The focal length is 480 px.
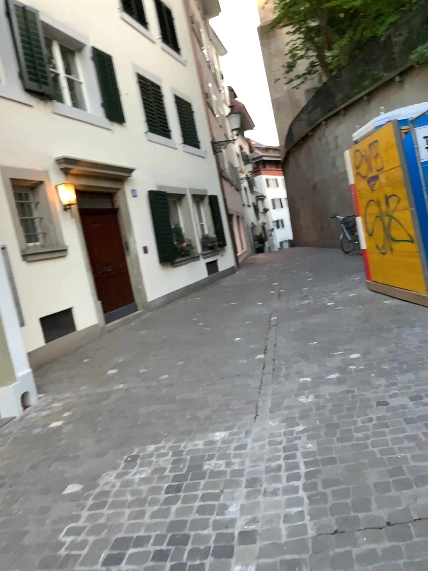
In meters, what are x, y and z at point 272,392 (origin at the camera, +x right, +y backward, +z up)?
(0.47, -3.82, -0.91)

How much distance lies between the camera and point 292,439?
9.62ft

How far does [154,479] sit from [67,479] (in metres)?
0.60

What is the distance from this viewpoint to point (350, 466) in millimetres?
2477

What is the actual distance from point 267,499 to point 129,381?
2.69 m

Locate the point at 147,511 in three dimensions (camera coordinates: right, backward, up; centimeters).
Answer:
(-34, -247, -120)

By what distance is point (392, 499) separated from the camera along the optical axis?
2.13 meters

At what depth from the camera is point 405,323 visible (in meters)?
4.92

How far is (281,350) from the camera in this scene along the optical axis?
499cm

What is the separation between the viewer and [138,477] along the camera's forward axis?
2.84 m

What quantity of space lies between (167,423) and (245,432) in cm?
70

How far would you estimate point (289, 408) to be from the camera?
3.42 meters

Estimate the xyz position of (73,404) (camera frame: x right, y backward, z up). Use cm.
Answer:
(-129, -440, -115)

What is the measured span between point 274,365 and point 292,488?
2.13 meters

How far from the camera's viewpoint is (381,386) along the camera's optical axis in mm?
3406

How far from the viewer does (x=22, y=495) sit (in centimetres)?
288
